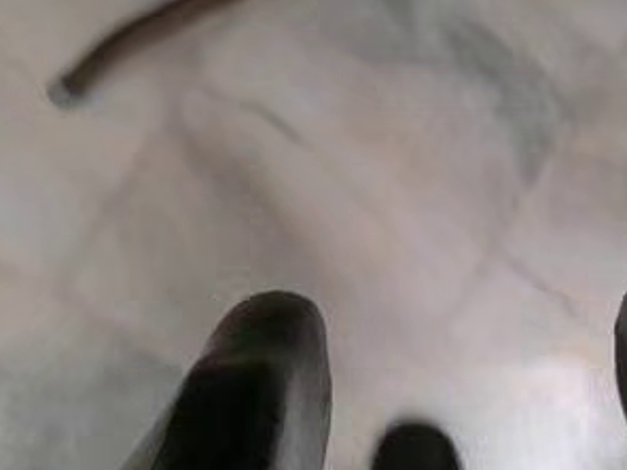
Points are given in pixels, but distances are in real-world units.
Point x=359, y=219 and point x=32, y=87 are 30 centimetres apart.
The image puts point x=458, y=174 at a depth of 67 centimetres.
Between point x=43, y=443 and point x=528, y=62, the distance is 48 centimetres.
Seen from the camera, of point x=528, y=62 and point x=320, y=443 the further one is point x=528, y=62.
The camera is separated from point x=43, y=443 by 67 centimetres.
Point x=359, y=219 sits 68 centimetres from the camera.
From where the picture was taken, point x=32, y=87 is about 75 centimetres away.
